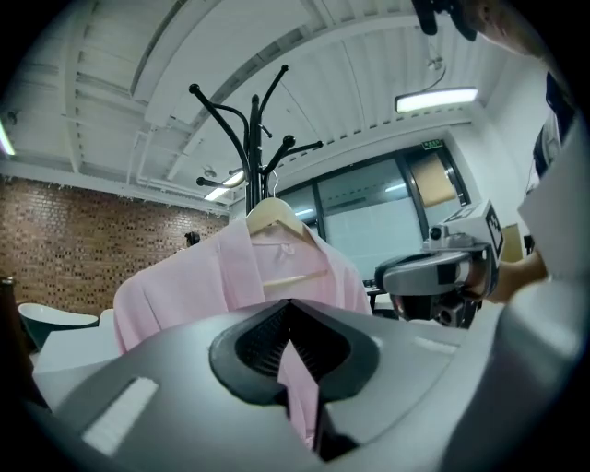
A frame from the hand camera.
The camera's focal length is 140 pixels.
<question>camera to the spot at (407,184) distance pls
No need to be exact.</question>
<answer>~1.8 m</answer>
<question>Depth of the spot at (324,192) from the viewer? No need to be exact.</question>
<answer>~2.6 m</answer>
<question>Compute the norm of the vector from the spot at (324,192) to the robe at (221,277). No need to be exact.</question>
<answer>~2.7 m</answer>
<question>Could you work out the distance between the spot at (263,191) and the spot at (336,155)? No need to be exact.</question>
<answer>~2.2 m</answer>
